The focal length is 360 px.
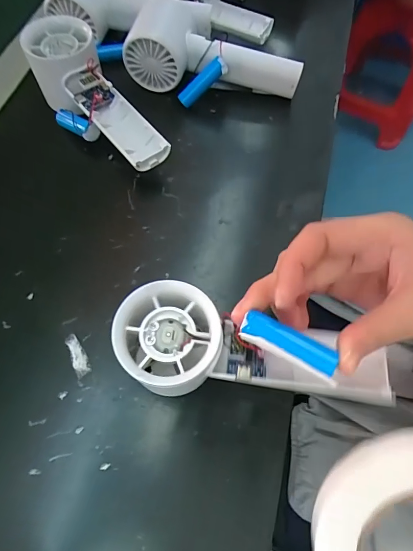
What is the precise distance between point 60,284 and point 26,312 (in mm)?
29

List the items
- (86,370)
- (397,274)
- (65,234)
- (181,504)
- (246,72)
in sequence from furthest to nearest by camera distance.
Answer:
(246,72)
(65,234)
(86,370)
(181,504)
(397,274)

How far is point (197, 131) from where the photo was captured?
323 millimetres

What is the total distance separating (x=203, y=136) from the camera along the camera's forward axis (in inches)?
12.63

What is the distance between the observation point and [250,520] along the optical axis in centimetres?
20.1

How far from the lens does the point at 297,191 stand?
0.967ft

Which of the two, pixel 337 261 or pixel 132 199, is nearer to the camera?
pixel 337 261

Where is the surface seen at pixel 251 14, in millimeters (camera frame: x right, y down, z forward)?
(44, -255, 349)

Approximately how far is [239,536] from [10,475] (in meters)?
0.135

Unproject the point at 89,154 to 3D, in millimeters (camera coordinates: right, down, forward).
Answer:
(-103, -106, 312)

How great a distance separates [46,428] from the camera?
217 mm

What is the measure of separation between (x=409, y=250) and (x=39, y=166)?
0.287 meters

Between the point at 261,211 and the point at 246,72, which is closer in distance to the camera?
the point at 261,211

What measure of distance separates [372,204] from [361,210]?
0.222 ft

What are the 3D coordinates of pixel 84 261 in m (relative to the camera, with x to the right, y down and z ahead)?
(-0.091, -0.010, 0.264)

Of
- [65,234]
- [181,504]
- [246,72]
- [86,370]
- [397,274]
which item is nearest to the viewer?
[397,274]

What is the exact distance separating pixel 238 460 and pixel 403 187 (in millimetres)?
1859

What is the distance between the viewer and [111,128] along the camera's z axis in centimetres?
29.1

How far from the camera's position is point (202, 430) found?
217 millimetres

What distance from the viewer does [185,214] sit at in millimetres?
284

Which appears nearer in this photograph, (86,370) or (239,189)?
(86,370)

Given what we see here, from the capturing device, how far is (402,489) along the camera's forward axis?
168mm

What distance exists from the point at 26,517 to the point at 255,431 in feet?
0.445
